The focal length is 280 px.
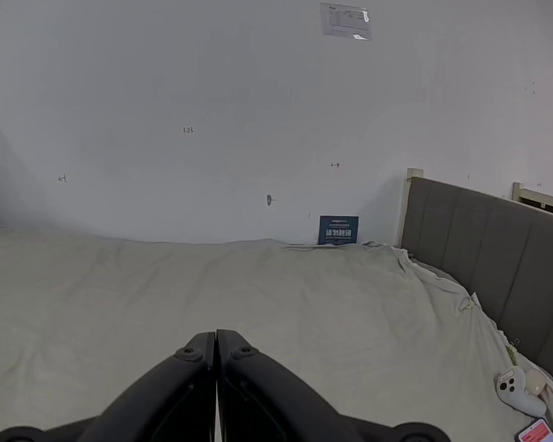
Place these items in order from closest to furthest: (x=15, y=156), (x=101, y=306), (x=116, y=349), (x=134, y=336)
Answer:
1. (x=116, y=349)
2. (x=134, y=336)
3. (x=101, y=306)
4. (x=15, y=156)

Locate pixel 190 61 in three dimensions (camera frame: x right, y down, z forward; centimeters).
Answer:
(-33.1, -66.4, 99.1)

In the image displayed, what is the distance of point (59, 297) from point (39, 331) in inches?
6.28

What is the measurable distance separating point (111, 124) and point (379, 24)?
1287 mm

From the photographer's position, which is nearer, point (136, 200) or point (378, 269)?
point (378, 269)

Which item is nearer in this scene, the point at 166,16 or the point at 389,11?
the point at 166,16

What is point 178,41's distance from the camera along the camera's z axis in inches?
37.86

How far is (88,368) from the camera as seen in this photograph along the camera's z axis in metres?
0.385

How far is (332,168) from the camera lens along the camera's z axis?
3.814ft

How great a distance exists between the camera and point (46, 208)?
1.074 m

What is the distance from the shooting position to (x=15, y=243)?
820 mm

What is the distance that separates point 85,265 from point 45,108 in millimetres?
864

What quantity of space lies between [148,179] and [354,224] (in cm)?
92.2

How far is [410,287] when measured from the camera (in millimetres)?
773

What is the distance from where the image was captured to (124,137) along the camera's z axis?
1.040m

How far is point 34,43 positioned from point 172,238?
50.39 inches

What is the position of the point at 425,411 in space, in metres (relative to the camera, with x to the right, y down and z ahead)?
(0.269, 0.315, 0.366)

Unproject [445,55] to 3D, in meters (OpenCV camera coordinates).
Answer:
(0.871, -0.781, 1.074)

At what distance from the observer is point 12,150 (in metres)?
0.974

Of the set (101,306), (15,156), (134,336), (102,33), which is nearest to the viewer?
(134,336)

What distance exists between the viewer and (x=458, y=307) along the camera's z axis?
641 mm

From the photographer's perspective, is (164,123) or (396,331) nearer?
(396,331)

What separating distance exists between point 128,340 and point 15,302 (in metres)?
0.372
